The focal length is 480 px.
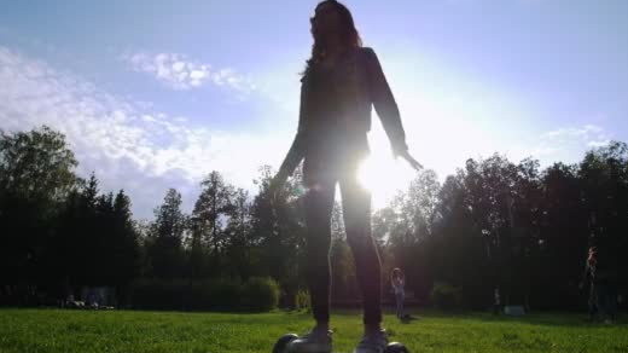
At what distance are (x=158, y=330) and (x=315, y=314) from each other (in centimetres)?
521

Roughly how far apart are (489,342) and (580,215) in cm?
5604

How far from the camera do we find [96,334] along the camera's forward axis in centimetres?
748

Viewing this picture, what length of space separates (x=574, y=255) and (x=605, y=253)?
3.57 m

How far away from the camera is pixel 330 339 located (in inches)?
167

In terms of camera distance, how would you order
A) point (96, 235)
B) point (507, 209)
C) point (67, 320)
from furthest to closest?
point (507, 209), point (96, 235), point (67, 320)

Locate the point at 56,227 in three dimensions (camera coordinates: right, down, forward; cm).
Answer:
(-2822, 563, 5356)

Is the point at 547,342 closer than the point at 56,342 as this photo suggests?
No

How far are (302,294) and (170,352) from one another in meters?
33.7

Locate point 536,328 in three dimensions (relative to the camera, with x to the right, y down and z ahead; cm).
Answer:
(585, 397, 1243)

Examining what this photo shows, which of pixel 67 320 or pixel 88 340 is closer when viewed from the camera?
pixel 88 340

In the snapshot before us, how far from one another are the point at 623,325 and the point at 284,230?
180 feet

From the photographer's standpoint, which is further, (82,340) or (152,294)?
(152,294)

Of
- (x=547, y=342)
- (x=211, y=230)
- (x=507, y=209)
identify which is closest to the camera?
(x=547, y=342)

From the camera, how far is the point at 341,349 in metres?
6.53

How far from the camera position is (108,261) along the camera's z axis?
2079 inches

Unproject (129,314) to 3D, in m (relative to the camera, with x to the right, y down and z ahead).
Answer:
(-6.10, 4.58, 16.10)

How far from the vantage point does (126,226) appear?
185 feet

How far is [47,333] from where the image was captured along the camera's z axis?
7316mm

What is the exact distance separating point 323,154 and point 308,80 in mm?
781

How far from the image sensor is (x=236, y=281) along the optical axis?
42.0 meters

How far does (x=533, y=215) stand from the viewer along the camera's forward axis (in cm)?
6041

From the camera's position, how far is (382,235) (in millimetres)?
75992
